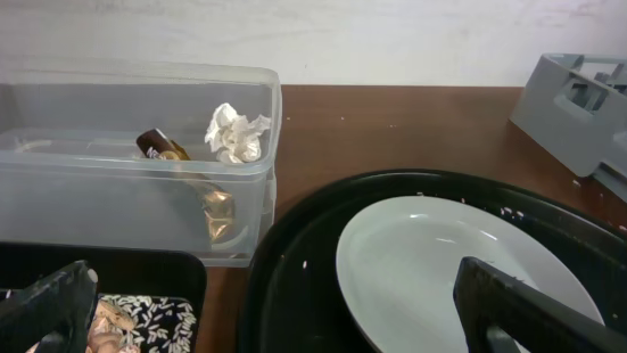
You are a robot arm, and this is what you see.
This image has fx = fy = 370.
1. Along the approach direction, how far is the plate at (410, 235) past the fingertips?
202mm.
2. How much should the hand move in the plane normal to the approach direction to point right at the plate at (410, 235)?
Right 123mm, down 150mm.
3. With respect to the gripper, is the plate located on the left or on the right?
Right.
